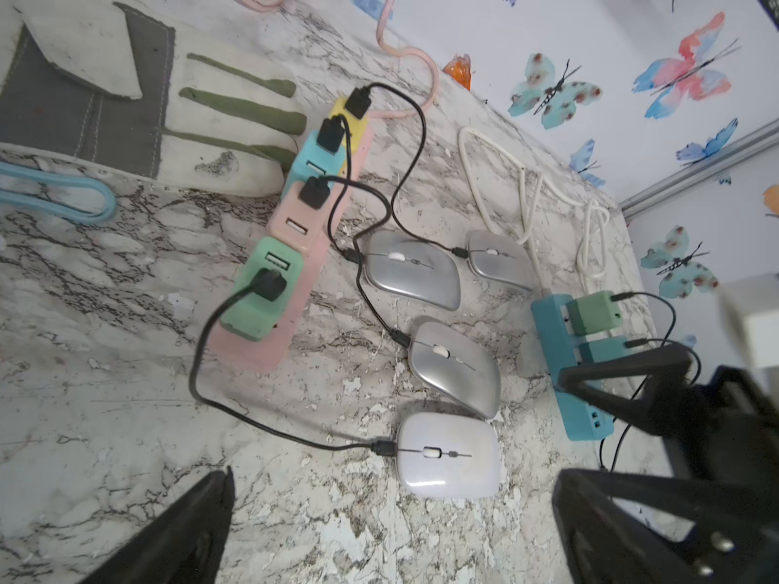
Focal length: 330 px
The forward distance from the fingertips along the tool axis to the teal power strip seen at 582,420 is two hundred seven millimetres.
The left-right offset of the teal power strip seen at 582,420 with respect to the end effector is two hundred nineteen millimetres right.
